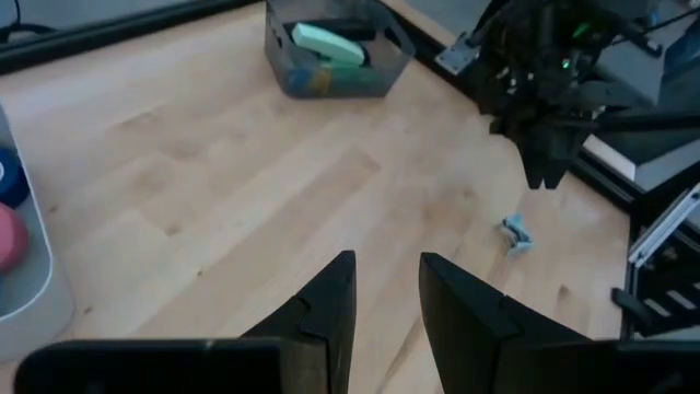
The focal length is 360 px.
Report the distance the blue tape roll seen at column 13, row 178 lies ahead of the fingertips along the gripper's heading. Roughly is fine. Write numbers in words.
seven inches
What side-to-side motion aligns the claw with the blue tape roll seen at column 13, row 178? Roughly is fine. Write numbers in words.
eleven inches left
